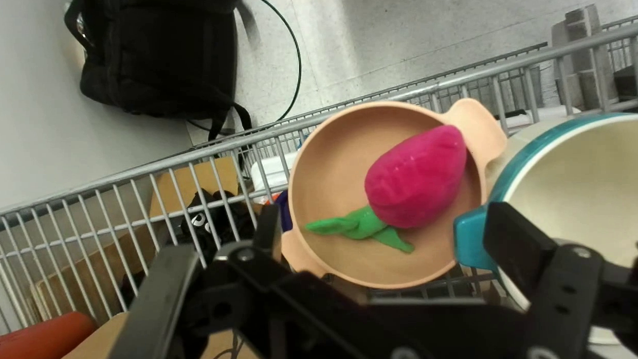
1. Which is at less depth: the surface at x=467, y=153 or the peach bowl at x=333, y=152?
The surface at x=467, y=153.
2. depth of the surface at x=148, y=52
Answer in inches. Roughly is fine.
28 in.
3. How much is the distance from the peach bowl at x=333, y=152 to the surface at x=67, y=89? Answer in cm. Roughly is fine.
69 cm.
